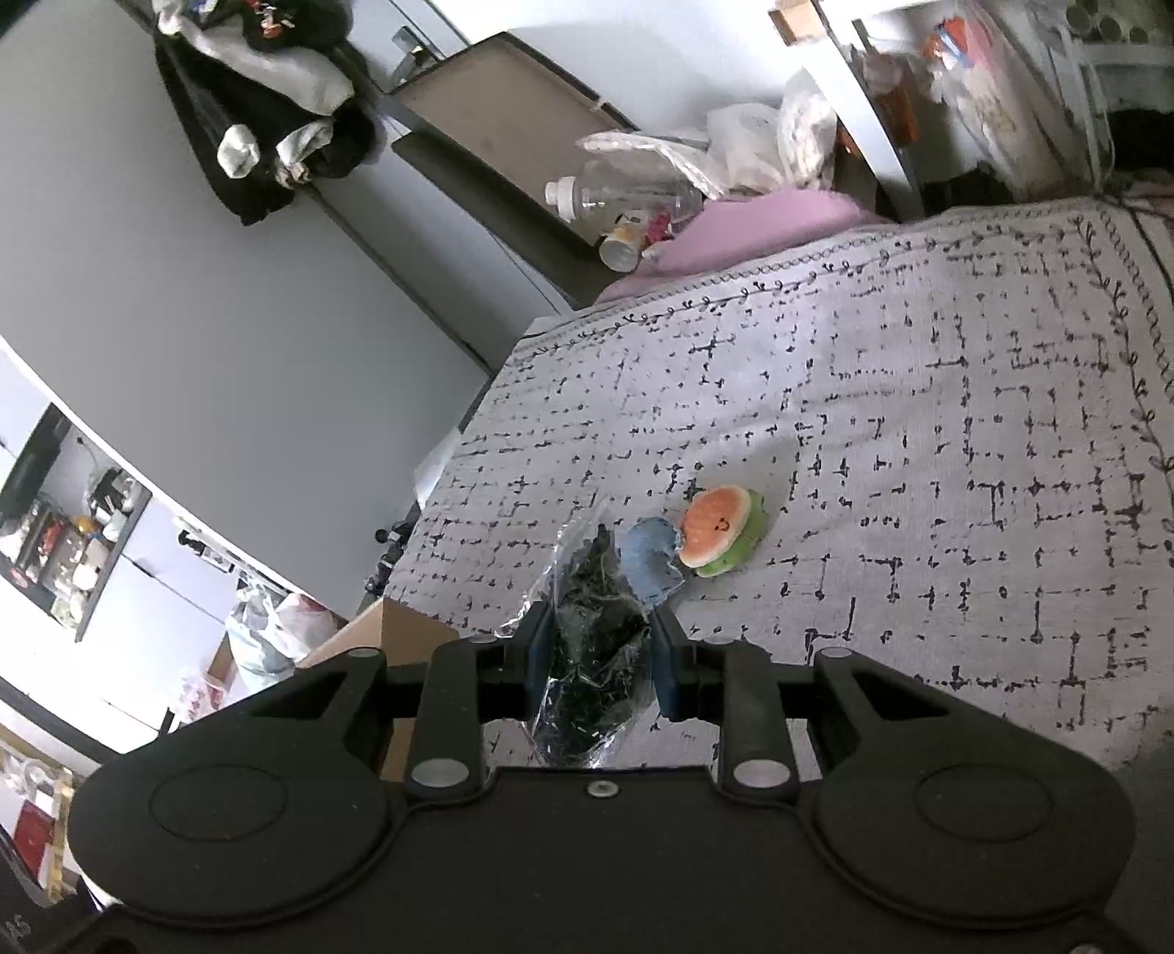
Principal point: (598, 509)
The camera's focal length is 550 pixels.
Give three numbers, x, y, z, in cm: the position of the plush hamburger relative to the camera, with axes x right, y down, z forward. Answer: (7.1, 2.4, 31.5)
